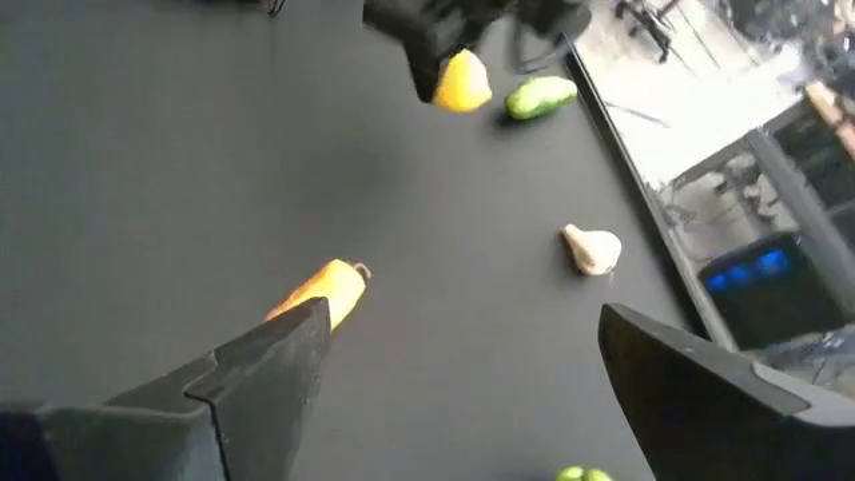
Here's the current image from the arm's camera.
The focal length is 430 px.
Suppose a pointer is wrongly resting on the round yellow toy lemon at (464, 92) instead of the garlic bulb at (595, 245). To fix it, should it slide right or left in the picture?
Right

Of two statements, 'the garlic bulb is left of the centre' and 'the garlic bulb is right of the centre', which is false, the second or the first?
The first

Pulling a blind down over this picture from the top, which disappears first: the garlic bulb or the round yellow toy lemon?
The round yellow toy lemon

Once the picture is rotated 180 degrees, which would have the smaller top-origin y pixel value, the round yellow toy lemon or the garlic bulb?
The garlic bulb

